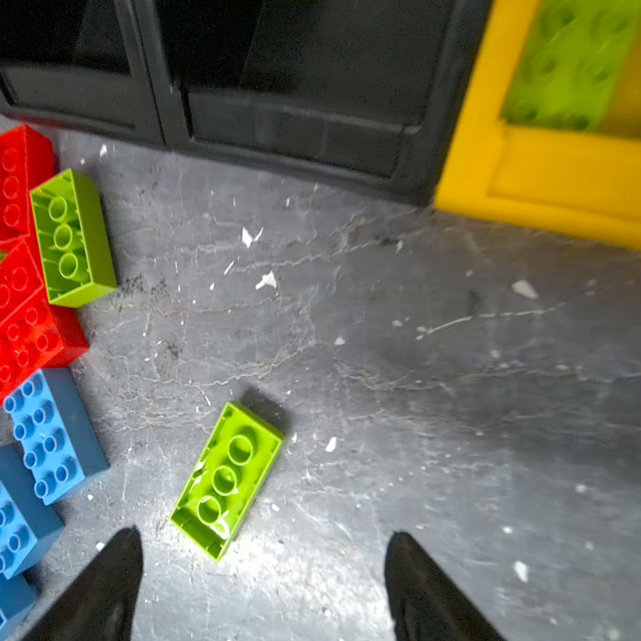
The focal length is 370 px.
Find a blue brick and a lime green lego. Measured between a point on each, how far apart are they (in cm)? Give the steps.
Blue brick: pixel (51, 423), depth ≈ 20.6 cm
Lime green lego: pixel (244, 443), depth ≈ 17.8 cm
Gap across the image ≈ 10.7 cm
Depth gap = 20.6 − 17.8 = 2.8 cm
Total distance = √(gap across the image² + depth gap²) = √(10.7² + 2.8²) = 11.1 cm
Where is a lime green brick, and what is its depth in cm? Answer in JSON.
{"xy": [582, 35], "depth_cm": 12.8}
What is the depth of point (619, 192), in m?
0.112
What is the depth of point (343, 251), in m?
0.178
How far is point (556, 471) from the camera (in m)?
0.146
